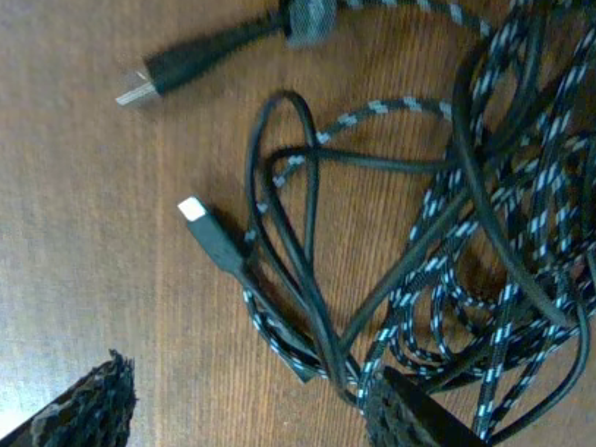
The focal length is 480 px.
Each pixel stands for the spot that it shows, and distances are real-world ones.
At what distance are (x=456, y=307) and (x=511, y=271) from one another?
83mm

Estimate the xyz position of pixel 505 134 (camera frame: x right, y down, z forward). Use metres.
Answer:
(0.055, -0.024, 0.132)

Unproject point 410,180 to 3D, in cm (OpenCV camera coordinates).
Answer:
(4.3, -1.7, 18.9)

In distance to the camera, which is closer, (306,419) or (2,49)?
(2,49)

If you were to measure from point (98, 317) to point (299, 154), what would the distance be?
0.329ft

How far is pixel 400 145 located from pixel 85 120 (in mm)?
115

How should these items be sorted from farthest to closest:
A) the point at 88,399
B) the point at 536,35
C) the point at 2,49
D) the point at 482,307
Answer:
the point at 482,307 > the point at 2,49 > the point at 536,35 > the point at 88,399

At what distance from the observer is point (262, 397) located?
207 millimetres

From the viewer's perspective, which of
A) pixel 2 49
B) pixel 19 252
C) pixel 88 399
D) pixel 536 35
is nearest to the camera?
pixel 88 399

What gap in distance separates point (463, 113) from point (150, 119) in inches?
3.99

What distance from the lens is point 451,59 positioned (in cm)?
17.8

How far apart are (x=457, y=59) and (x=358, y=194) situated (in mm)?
61

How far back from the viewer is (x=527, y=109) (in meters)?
0.132

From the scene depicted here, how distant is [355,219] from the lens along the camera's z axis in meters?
0.190

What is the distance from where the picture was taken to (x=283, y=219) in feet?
0.553

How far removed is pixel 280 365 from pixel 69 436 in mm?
146

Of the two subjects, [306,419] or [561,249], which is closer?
[561,249]

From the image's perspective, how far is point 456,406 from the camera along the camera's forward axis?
0.227 meters

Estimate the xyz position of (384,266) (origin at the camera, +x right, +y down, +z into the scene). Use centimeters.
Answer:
(3.5, 1.7, 19.8)

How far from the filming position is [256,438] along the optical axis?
213 millimetres

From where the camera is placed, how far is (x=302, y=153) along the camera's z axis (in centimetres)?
17.0

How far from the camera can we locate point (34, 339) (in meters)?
0.178

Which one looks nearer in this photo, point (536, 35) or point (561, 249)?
point (536, 35)
